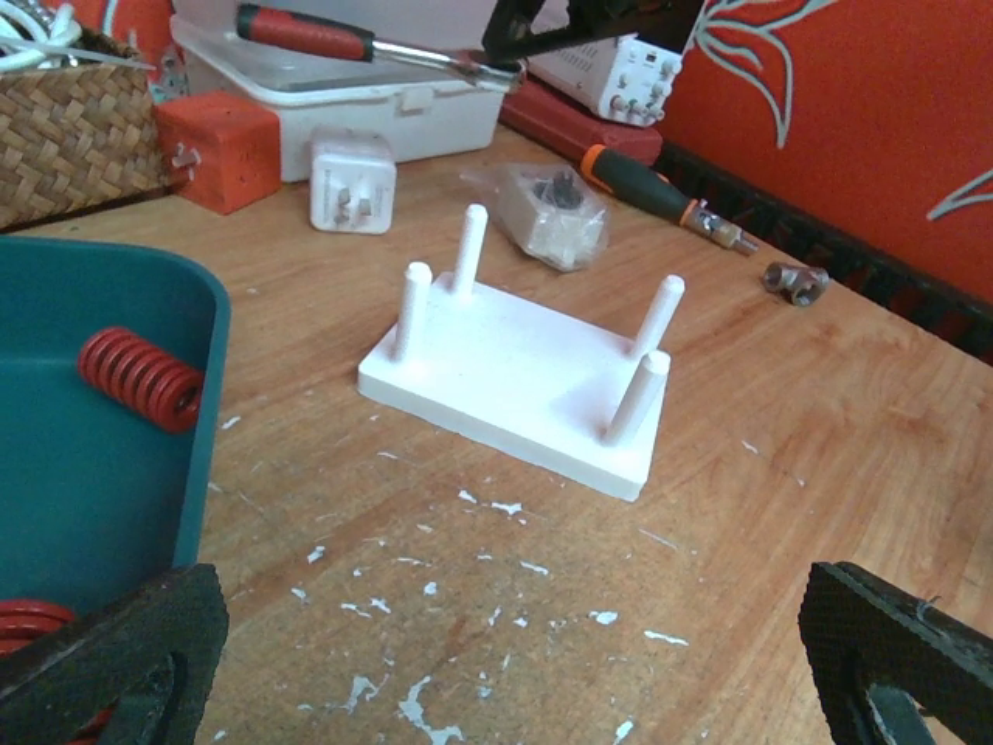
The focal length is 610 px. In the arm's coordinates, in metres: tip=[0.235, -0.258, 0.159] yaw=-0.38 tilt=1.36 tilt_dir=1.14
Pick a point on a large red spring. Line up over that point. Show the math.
Large red spring: at (118, 363)
Going straight down, the gripper lands: below the picture
Gap right in the picture ≈ -0.155 m
Gap up in the picture ≈ 0.157 m
Picture right, in the arm's axes = (cos(yaw), sin(yaw)) = (cos(-0.38), sin(-0.38)) = (0.929, -0.371)
Picture up, in the arm's axes = (-sin(yaw), cos(yaw)) = (0.371, 0.929)
Move = gap right · picture right + gap up · picture up = -0.155 · (0.929, -0.371) + 0.157 · (0.371, 0.929) = (-0.086, 0.203) m
Goal = tip + move = (0.235, -0.258) + (-0.086, 0.203) = (0.149, -0.055) m
Distance to move = √((-0.086)² + 0.203²) = 0.220 m
Already lined up (within 0.02 m)? 0.220 ≥ 0.02, so no
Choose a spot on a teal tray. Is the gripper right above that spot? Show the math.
Teal tray: at (101, 489)
Going straight down, the gripper lands: below the picture
Gap right in the picture ≈ -0.144 m
Gap up in the picture ≈ 0.109 m
Picture right, in the arm's axes = (cos(yaw), sin(yaw)) = (cos(-0.38), sin(-0.38)) = (0.929, -0.371)
Picture up, in the arm's axes = (-sin(yaw), cos(yaw)) = (0.371, 0.929)
Move = gap right · picture right + gap up · picture up = -0.144 · (0.929, -0.371) + 0.109 · (0.371, 0.929) = (-0.093, 0.155) m
Goal = tip + move = (0.235, -0.258) + (-0.093, 0.155) = (0.142, -0.103) m
Distance to move = √((-0.093)² + 0.155²) = 0.181 m
Lined up (within 0.02 m)? 0.181 ≥ 0.02, so no
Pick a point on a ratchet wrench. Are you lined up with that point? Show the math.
Ratchet wrench: at (298, 31)
Going straight down, the gripper lands: below the picture
Gap right in the picture ≈ -0.112 m
Gap up in the picture ≈ 0.286 m
Picture right, in the arm's axes = (cos(yaw), sin(yaw)) = (cos(-0.38), sin(-0.38)) = (0.929, -0.371)
Picture up, in the arm's axes = (-sin(yaw), cos(yaw)) = (0.371, 0.929)
Move = gap right · picture right + gap up · picture up = -0.112 · (0.929, -0.371) + 0.286 · (0.371, 0.929) = (0.002, 0.307) m
Goal = tip + move = (0.235, -0.258) + (0.002, 0.307) = (0.237, 0.049) m
Distance to move = √(0.002² + 0.307²) = 0.307 m
Lined up (within 0.02 m)? 0.307 ≥ 0.02, so no
